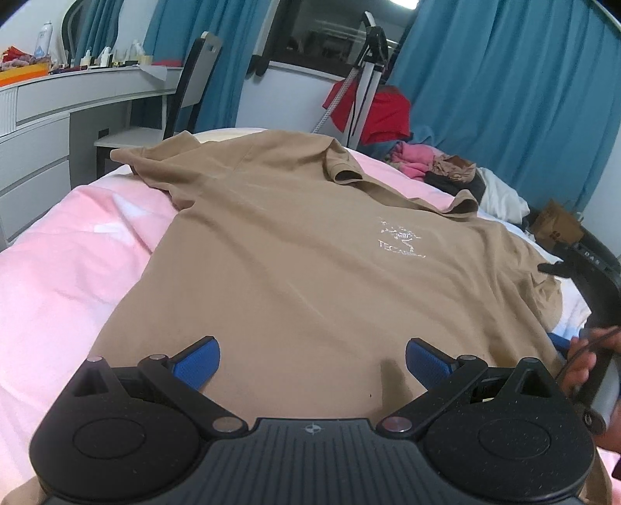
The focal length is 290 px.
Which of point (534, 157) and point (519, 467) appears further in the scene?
point (534, 157)

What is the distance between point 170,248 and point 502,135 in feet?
5.808

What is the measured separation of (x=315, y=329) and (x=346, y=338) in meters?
0.021

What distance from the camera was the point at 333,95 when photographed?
1.146 metres

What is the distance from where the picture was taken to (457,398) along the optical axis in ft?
0.229

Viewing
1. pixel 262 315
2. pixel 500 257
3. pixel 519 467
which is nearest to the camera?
pixel 519 467

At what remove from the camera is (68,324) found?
0.120 metres

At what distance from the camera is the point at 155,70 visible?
0.941m

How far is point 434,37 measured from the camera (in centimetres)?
102.5

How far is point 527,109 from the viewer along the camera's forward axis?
114.2 cm

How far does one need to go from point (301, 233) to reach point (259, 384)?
0.153m

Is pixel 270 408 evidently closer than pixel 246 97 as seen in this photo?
Yes

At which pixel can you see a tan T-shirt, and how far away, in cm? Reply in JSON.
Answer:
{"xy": [311, 249], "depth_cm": 25.0}

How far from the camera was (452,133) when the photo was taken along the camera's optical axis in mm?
1320

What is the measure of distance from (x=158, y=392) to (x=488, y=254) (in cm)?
38.5

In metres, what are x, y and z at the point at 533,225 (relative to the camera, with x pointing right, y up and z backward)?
(1.371, 0.302, -1.445)

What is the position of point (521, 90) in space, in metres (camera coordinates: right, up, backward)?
(1.165, 1.036, -1.088)

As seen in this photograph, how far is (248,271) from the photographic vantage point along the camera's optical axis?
0.204 m

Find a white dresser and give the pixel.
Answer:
(58, 128)

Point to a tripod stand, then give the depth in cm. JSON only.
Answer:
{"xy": [365, 70], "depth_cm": 81.6}
